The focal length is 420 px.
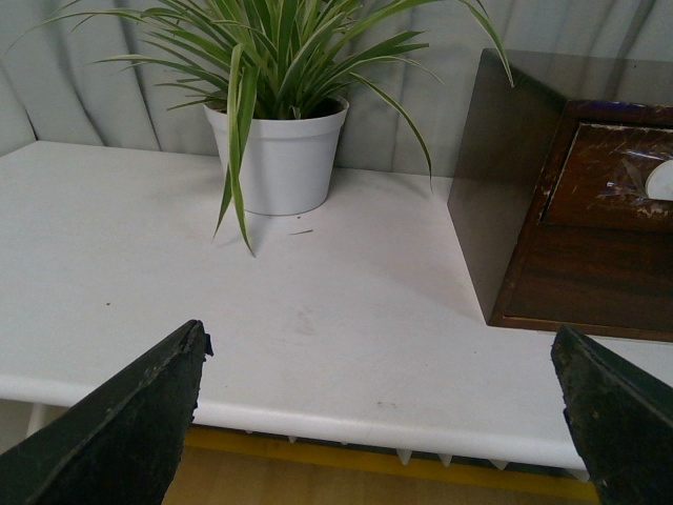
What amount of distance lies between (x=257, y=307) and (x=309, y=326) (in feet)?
0.199

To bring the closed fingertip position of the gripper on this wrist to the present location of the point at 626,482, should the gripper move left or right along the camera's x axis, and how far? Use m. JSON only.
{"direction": "right", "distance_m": 0.042}

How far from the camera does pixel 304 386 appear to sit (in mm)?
343

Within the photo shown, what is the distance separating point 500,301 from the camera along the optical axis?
15.35 inches

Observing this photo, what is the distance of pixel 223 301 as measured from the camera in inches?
17.00

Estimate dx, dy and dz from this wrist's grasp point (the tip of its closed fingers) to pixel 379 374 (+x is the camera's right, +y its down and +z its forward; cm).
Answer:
(2.6, 8.0, 25.5)

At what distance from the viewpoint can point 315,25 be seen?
49.7 centimetres

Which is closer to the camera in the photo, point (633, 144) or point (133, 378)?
point (133, 378)

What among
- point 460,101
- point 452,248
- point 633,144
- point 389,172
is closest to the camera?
point 633,144

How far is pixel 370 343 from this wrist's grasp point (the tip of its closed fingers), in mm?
293

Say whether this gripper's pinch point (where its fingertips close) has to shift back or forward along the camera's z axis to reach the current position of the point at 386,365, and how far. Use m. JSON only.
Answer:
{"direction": "forward", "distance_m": 0.264}

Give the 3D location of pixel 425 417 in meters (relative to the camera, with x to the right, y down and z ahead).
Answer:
(0.069, 0.122, 0.321)

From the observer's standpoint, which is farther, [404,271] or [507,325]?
[404,271]

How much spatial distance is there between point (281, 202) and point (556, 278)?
0.351 m

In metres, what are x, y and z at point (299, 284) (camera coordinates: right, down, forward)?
(-0.040, 0.029, 0.461)

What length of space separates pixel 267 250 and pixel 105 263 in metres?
0.186

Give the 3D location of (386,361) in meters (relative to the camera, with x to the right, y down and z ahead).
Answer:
(0.044, 0.091, 0.370)

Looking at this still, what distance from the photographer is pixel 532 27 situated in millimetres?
573

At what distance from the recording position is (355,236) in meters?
0.554

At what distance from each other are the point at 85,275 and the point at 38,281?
46mm

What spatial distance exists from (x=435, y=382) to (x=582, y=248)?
16.6 cm

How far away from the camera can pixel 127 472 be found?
0.229 feet

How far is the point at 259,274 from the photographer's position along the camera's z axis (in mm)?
474

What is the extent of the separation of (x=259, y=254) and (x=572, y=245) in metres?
0.331

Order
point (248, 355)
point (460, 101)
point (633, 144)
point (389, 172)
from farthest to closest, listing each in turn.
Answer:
1. point (389, 172)
2. point (460, 101)
3. point (248, 355)
4. point (633, 144)

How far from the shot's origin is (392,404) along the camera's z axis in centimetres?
33.1

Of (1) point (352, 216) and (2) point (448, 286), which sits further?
(1) point (352, 216)
